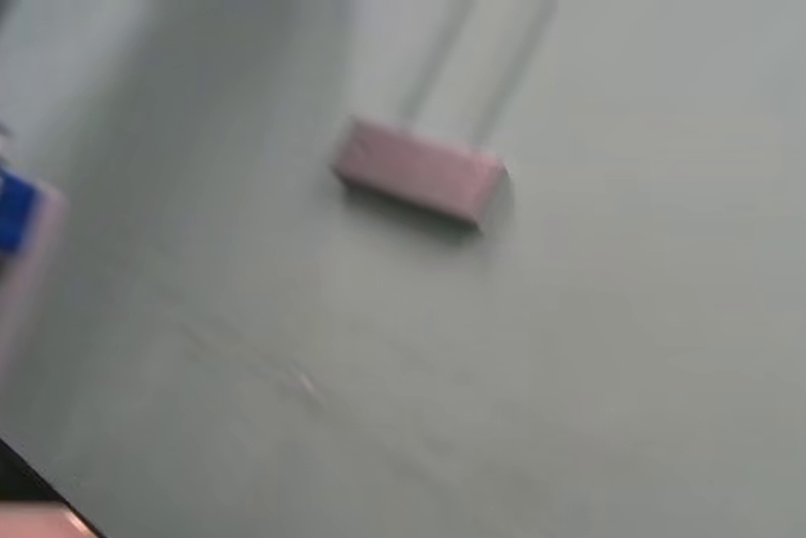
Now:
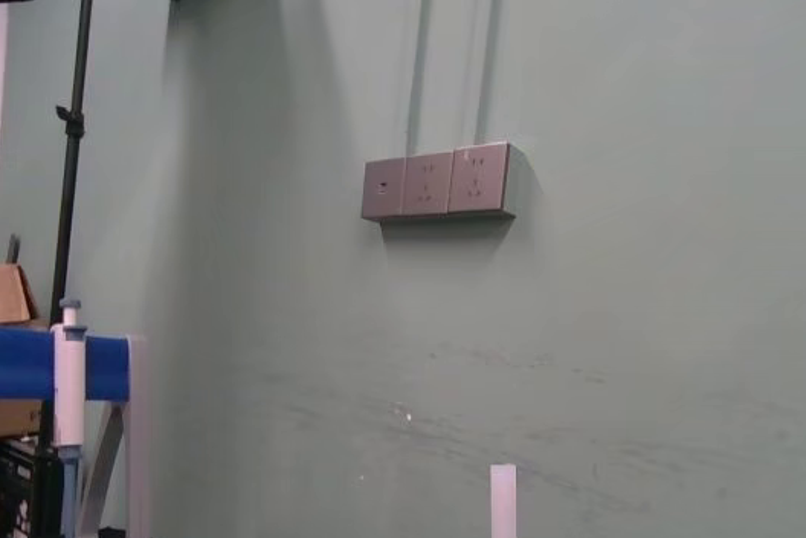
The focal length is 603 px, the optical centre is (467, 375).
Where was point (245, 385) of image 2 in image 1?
[134, 287]
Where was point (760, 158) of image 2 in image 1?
[713, 271]
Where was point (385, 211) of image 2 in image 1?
[358, 174]
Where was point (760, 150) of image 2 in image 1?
[716, 264]
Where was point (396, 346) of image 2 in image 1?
[319, 307]
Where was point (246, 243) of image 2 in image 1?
[190, 143]
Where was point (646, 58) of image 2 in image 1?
[649, 144]
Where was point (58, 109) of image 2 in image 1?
out of view
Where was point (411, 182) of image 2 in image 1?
[393, 158]
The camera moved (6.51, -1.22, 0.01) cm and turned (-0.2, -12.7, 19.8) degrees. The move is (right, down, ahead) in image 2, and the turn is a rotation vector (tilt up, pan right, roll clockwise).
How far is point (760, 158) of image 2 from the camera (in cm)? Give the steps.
Match in image 1: (713, 271)
Lens distortion: small
Corrected for the turn = (713, 271) rotated by (0.2, 12.7, -19.8) degrees = (825, 145)
Parallax in x = 825 − 760 = 65 px
Pixels from centre = 825 − 467 = 358 px
Depth = (focal length × move right − pixels from centre × move ahead) / parallax = (603 × 6.51 − 358 × 0.01) / 65 = (3925.53 − 3.58) / 65 = 3921.95 / 65 = 60.3 cm
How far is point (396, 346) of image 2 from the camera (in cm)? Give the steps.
Match in image 1: (319, 307)
Lens distortion: small
Corrected for the turn = (319, 307) rotated by (0.2, 12.7, -19.8) degrees = (439, 337)
Parallax in x = 439 − 396 = 43 px
Pixels from centre = 439 − 467 = -28 px
Depth = (focal length × move right − pixels from centre × move ahead) / parallax = (603 × 6.51 − (-28) × 0.01) / 43 = (3925.53 − (-0.28)) / 43 = 3925.81 / 43 = 91.3 cm
